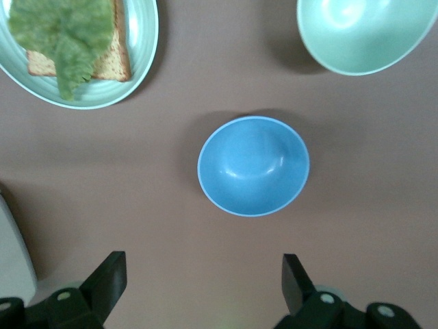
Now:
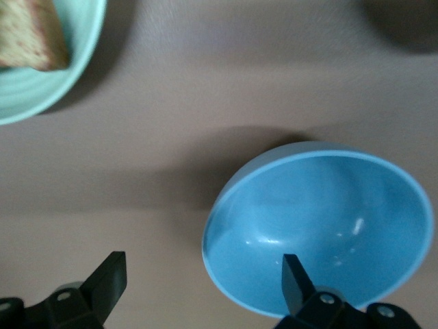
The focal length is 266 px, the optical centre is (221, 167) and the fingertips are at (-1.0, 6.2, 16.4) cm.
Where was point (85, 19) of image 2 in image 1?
[142, 58]
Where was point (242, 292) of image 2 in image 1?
[219, 199]
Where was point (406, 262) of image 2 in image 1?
[298, 184]
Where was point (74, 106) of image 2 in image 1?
[129, 101]
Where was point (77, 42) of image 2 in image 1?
[136, 68]
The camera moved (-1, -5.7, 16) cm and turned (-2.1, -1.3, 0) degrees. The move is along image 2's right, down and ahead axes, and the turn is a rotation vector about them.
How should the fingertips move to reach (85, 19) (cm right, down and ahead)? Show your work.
In image 1: (142, 58)
Lens distortion: small
Corrected for the turn = (142, 58) rotated by (2.1, 1.3, 0) degrees = (147, 47)
Shift in x = 147 - 85 = 62 px
Pixels from centre = 147 - 221 = -74 px
Depth = (focal length * move right - pixels from centre * move ahead) / shift = (266 * (-1) - (-74) * 16) / 62 = (-266 - (-1184)) / 62 = 918 / 62 = 14.8 cm
Right of the camera = (x - centre x) * depth / focal length = (85 - 221) * 14.8 / 266 = -7.6 cm
Down from the camera = (y - centre y) * depth / focal length = (19 - 167) * 14.8 / 266 = -8.2 cm
From the fingertips = (right, down, depth) - fingertips = (-7.6, -8.2, 14.8) - (-1.0, 6.2, 16.4) = (-6.6, -14.4, -1.6) cm
Between the fingers? no
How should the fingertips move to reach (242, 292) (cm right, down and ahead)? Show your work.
In image 1: (219, 199)
Lens distortion: small
Corrected for the turn = (219, 199) rotated by (2.1, 1.3, 0) degrees = (225, 189)
Shift in y = 189 - 292 = -103 px
Pixels from centre = 189 - 167 = 22 px
Depth = (focal length * move down - pixels from centre * move ahead) / shift = (266 * (-5.7) - 22 * 16) / (-103) = (-1516.2 - 352) / (-103) = -1868.2 / (-103) = 18.1 cm
Right of the camera = (x - centre x) * depth / focal length = (242 - 221) * 18.1 / 266 = 1.4 cm
Down from the camera = (y - centre y) * depth / focal length = (292 - 167) * 18.1 / 266 = 8.5 cm
From the fingertips = (right, down, depth) - fingertips = (1.4, 8.5, 18.1) - (-1.0, 6.2, 16.4) = (2.4, 2.3, 1.7) cm
Between the fingers? no
